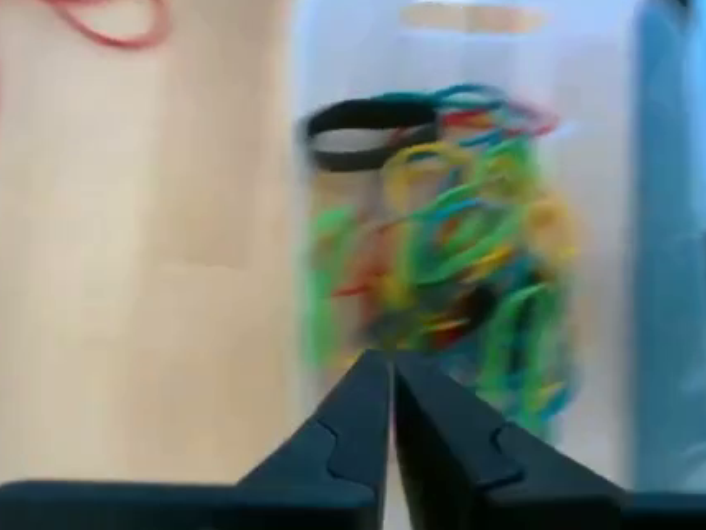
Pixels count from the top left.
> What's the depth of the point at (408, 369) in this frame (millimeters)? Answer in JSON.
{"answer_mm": 94}
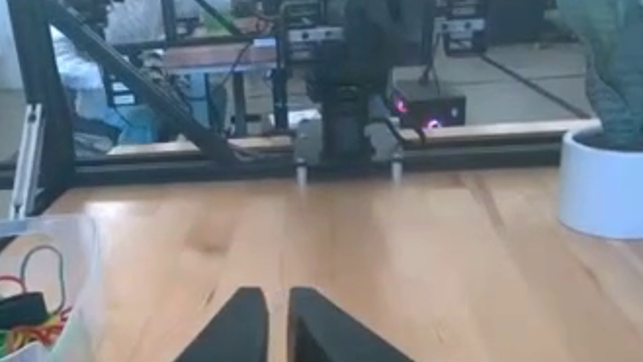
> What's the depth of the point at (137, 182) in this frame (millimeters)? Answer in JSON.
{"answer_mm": 787}
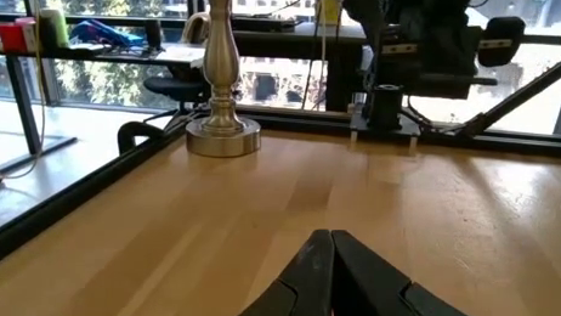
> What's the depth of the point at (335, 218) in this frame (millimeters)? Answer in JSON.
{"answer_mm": 458}
